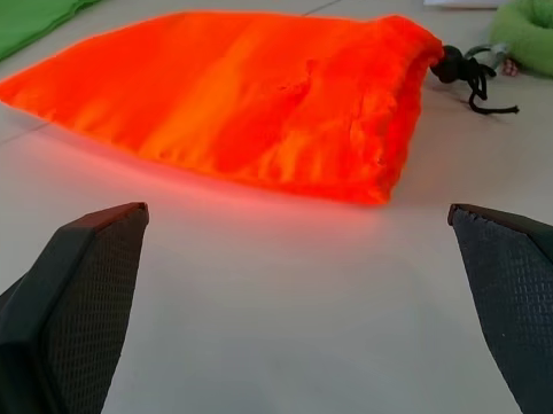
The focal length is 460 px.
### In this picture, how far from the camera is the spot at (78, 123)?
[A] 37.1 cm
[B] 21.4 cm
B

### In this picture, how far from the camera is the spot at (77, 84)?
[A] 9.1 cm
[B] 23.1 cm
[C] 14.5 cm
B

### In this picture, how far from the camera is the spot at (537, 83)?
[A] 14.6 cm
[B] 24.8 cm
B

